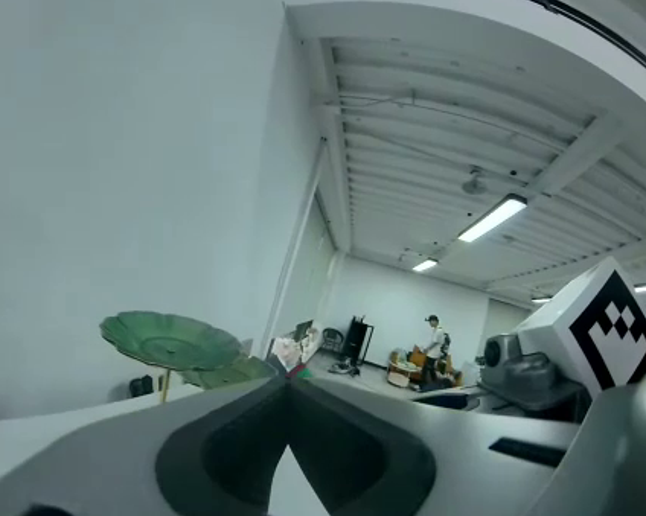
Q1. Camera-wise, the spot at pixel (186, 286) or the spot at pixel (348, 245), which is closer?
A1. Comparing the spot at pixel (186, 286) with the spot at pixel (348, 245), the nearer to the camera is the spot at pixel (186, 286).

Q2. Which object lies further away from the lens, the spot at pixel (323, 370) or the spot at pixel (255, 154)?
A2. Seen from the camera, of the spot at pixel (323, 370) and the spot at pixel (255, 154) the further one is the spot at pixel (323, 370).

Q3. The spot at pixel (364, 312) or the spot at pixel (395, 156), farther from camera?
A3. As for the spot at pixel (364, 312) and the spot at pixel (395, 156), the farther away is the spot at pixel (364, 312).

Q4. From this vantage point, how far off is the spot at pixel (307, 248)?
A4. In camera coordinates, the spot at pixel (307, 248) has a depth of 288 centimetres.

